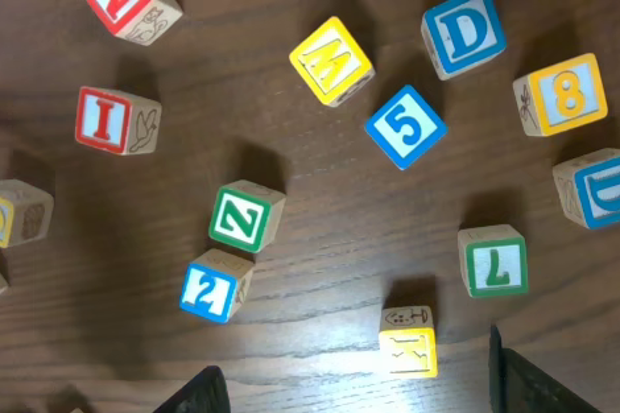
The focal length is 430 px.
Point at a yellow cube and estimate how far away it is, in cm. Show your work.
Location: (559, 94)
Edges: (550, 66), (571, 128)
Apparent size = √((571 - 550)² + (128 - 66)²) = 65 px
Physical size ≈ 3.0 cm
Depth = focal length · physical size / apparent size = 430 · 3.0 / 65 = 19.8 cm
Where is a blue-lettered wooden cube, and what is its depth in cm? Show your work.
Location: (405, 127)
Edges: (385, 104), (426, 150)
Apparent size = √((426 - 385)² + (150 - 104)²) = 62 px
Physical size ≈ 3.0 cm
Depth = focal length · physical size / apparent size = 430 · 3.0 / 62 = 20.8 cm
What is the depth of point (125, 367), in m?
0.296
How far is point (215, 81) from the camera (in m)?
0.242
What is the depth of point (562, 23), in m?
0.215
